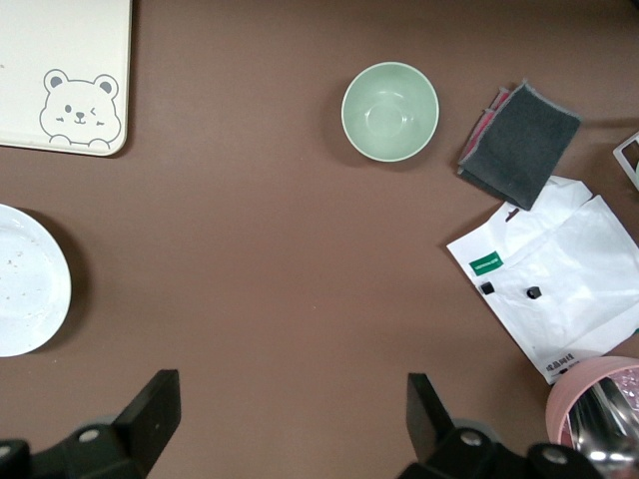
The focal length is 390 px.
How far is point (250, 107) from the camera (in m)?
0.53
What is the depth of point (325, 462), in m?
0.60
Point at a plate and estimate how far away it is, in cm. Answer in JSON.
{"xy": [34, 269], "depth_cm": 56.4}
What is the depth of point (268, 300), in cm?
57.0
